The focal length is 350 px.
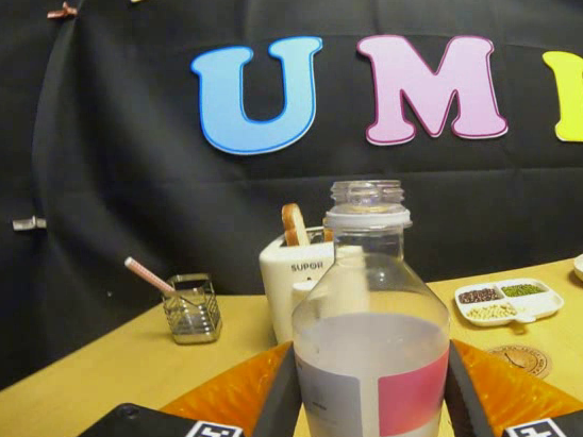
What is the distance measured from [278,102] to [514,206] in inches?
23.87

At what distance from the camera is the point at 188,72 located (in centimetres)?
74.3

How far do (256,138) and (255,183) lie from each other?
0.109 m

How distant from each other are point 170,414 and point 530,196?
2.800 feet

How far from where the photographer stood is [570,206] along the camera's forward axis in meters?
0.676

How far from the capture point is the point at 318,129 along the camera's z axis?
0.716 m

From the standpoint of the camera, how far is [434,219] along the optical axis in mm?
702

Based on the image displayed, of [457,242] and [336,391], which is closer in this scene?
[336,391]

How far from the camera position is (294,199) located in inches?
28.75

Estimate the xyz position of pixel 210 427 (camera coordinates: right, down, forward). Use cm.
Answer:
(-2.7, 6.4, 7.7)

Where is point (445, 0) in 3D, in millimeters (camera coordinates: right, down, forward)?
(359, -660, 675)

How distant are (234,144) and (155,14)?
52.0cm

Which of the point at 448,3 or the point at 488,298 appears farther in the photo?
the point at 448,3

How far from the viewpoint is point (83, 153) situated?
77.8 cm

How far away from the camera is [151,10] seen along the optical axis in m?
0.750

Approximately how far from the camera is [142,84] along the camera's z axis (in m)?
0.755

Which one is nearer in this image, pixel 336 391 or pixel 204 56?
pixel 336 391

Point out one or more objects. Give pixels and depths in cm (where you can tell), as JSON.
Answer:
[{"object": "coaster", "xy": [520, 358]}, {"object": "bottle", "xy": [370, 358], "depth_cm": 10.2}]
